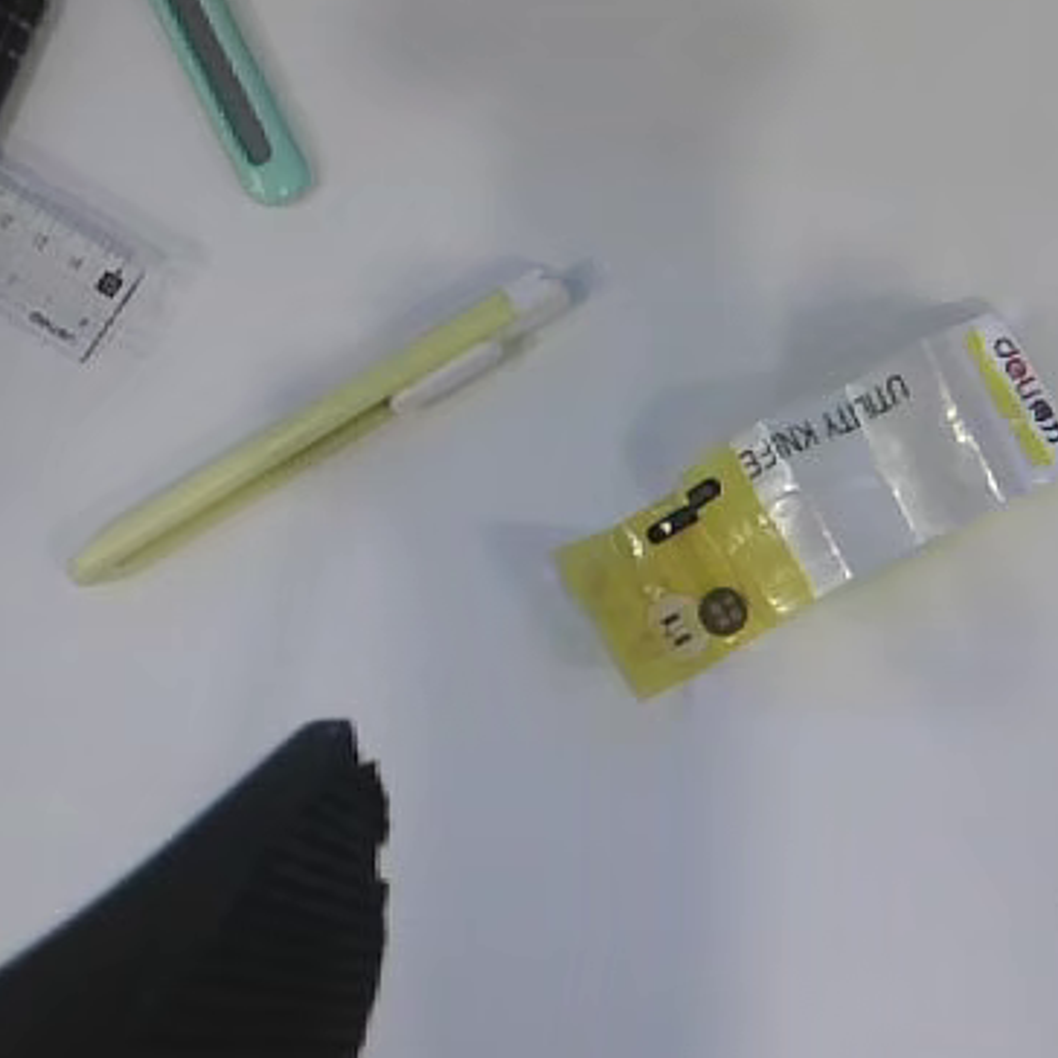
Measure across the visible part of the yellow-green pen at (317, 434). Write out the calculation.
Actual size ~ 12.8 cm
Edge pixels: (76, 580), (567, 285)
Size in pixels = sqrt((567 - 76)**2 + (580 - 285)**2) = 573 px
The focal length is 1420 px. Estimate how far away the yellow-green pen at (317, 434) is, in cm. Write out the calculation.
Distance = focal length * actual size / size in pixels = 1420 * 12.8 / 573 = 31.7 cm
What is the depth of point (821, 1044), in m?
0.312
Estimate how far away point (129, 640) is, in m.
0.331
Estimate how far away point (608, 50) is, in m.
0.346
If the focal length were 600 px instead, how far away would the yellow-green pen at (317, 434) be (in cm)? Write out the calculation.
Distance = focal length * actual size / size in pixels = 600 * 12.8 / 573 = 13.4 cm
